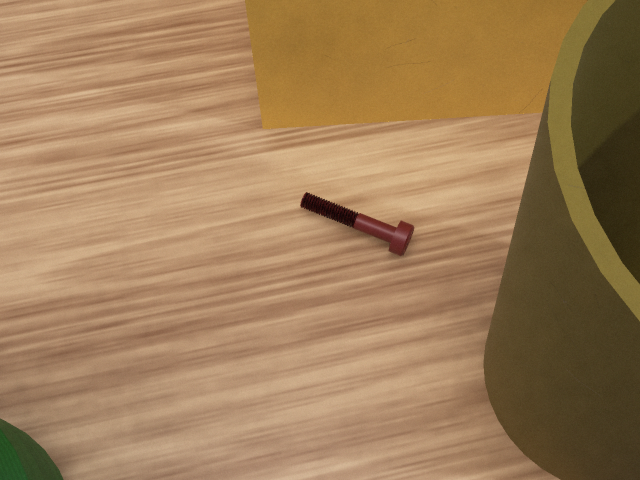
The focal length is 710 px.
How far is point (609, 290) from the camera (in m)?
0.085
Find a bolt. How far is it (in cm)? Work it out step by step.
Pixel: (362, 222)
Endpoints: (302, 198), (409, 241)
Size in pixels = sqrt((409 - 302)^2 + (241 - 198)^2) = 115 px
Actual size ≈ 3.3 cm
Distance = focal length * actual size / size in pixels = 710 * 3.3 / 115 = 20.4 cm
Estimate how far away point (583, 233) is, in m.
0.086
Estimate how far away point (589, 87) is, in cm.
12.0
